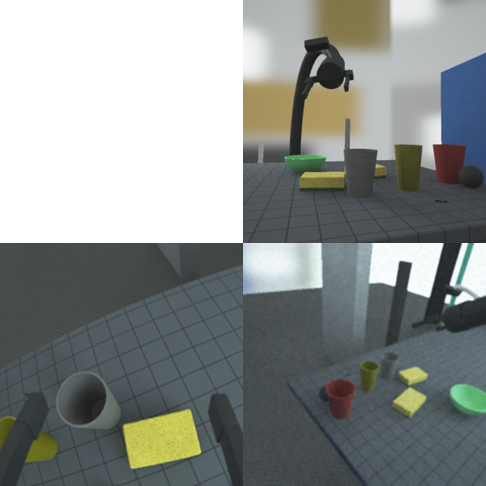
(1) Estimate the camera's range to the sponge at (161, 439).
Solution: 30.9 cm
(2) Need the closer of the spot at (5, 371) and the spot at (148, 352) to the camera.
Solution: the spot at (148, 352)
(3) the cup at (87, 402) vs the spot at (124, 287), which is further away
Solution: the spot at (124, 287)
